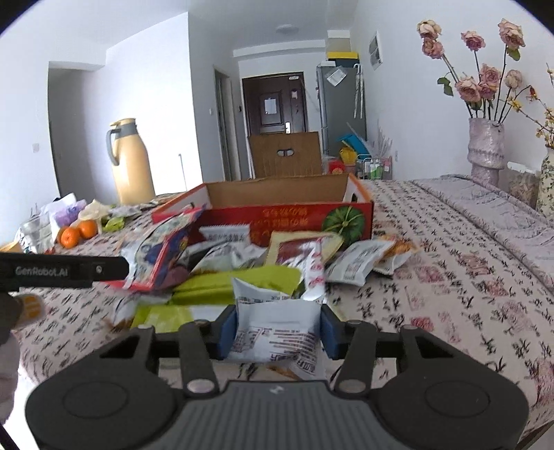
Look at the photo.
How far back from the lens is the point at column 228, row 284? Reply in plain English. The point at column 228, row 284 appears at a camera distance of 22.7 cm.
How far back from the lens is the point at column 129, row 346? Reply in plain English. The point at column 129, row 346 appears at a camera distance of 7.3 cm.
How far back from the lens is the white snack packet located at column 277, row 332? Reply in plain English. The white snack packet located at column 277, row 332 appears at a camera distance of 12.1 cm.
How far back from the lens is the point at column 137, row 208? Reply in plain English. The point at column 137, row 208 appears at a camera distance of 66.3 cm.
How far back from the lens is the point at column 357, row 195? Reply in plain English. The point at column 357, row 195 appears at a camera distance of 40.9 cm.
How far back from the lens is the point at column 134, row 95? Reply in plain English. The point at column 134, row 95 appears at a camera distance of 239.4 cm.
